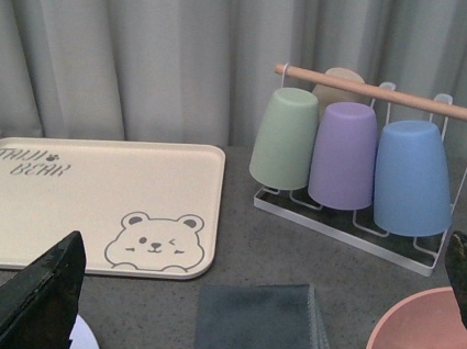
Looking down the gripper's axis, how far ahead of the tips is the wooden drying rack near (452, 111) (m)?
~0.337 meters
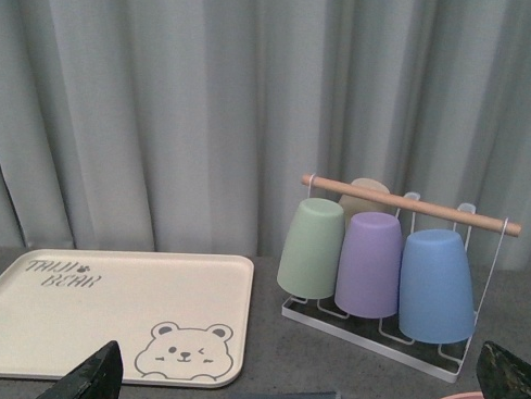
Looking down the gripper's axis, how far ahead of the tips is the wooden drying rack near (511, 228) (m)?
~0.314 meters
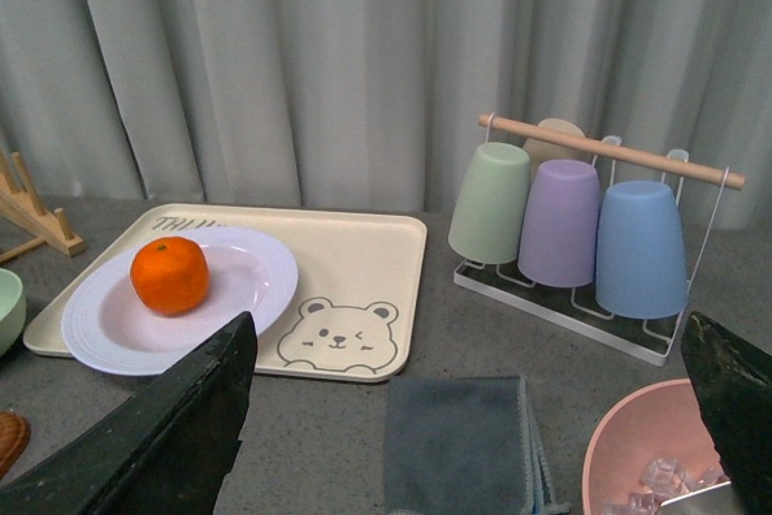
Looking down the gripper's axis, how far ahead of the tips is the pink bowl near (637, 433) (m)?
~0.149 meters
